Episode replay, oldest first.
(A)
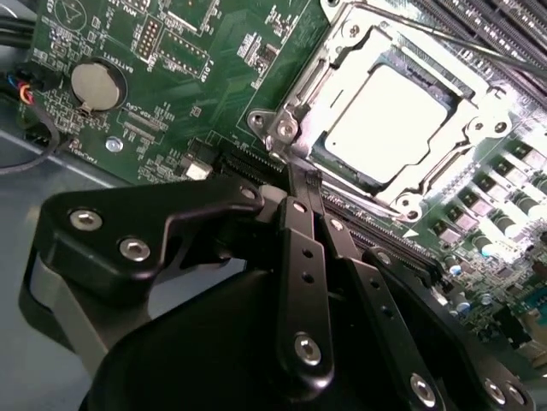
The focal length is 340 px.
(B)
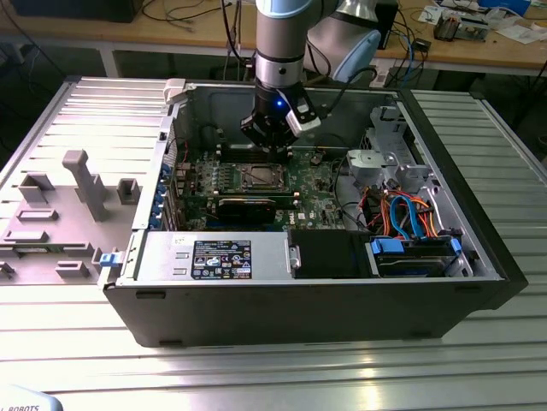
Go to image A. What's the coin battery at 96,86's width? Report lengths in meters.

0.023

